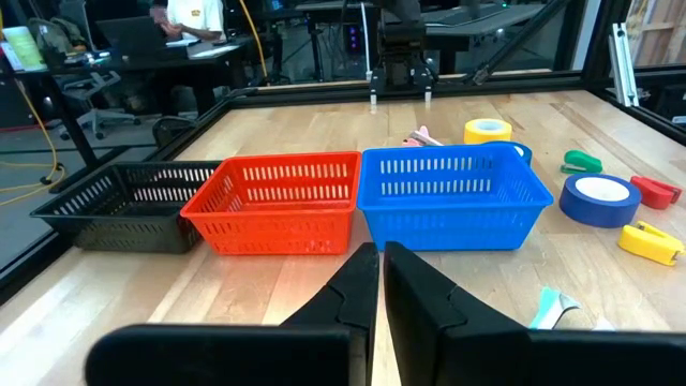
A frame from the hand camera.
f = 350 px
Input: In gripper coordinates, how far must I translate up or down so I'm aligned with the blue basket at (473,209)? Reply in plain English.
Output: The up/down move of the end effector in its own frame that lines it up with the blue basket at (473,209) is 0.048 m down.
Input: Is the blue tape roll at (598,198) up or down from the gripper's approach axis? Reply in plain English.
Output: For pointing at the blue tape roll at (598,198), the required vertical shift in gripper coordinates is down.
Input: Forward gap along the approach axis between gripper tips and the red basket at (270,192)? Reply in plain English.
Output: The axial distance from the jaws to the red basket at (270,192) is 0.282 m.
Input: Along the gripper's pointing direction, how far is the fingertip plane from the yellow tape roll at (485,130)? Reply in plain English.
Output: To be level with the yellow tape roll at (485,130), the gripper must still advance 0.349 m.
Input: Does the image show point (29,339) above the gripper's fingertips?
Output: No.
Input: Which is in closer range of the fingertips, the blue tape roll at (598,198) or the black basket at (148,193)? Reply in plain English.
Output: Between the blue tape roll at (598,198) and the black basket at (148,193), the closer to the fingers is the blue tape roll.
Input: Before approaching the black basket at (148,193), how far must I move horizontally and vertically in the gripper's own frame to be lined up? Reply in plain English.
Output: In the tool frame, pointing the fingers straight at the black basket at (148,193) calls for a shift of 0.253 m to the left and 0.085 m down.
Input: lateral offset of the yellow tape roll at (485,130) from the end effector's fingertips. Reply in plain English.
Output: The left-right offset of the yellow tape roll at (485,130) with respect to the end effector is 0.166 m to the right.
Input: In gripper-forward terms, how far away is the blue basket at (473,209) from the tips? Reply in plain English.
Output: For the fingertips to be even with the blue basket at (473,209), the arm must advance 0.159 m.
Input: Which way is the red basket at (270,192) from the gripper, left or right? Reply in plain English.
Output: Horizontally, the red basket at (270,192) is offset from the gripper to the left.
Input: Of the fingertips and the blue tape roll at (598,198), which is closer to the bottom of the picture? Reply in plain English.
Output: The fingertips are nearer the bottom of the picture than the blue tape roll at (598,198).
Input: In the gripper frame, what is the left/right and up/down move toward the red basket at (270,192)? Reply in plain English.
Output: The sideways and vertical offset from the gripper's axis to the red basket at (270,192) is 0.098 m to the left and 0.077 m down.
